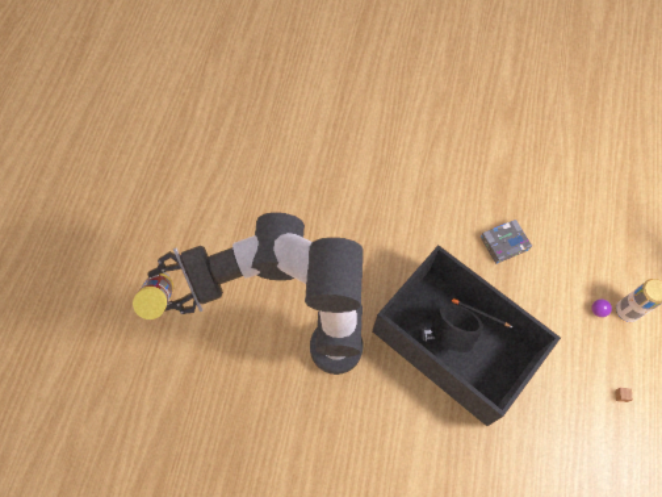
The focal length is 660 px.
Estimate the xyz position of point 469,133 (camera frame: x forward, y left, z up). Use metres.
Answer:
(1.614, -0.341, 0.283)

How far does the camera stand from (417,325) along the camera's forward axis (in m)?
1.407

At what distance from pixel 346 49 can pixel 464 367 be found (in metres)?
0.870

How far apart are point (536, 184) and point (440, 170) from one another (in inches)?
9.00

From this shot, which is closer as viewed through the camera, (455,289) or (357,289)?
(357,289)

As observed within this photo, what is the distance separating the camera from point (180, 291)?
4.666 ft

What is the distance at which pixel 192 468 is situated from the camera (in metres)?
1.276

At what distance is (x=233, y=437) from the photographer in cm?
130.3

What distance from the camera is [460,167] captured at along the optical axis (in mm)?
1573

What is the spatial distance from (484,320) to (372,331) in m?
0.243

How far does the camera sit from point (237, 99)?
5.352 ft

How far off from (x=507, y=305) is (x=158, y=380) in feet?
2.384

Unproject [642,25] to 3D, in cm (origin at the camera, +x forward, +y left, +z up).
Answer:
(177.3, -84.1, 60.0)

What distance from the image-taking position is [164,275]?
3.729ft

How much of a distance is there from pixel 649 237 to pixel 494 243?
0.371m

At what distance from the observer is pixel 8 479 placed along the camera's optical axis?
125.6 cm

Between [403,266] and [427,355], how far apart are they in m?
0.261

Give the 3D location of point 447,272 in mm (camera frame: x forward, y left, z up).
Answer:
(1404, -248, -52)

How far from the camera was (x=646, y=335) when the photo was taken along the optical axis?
1419mm
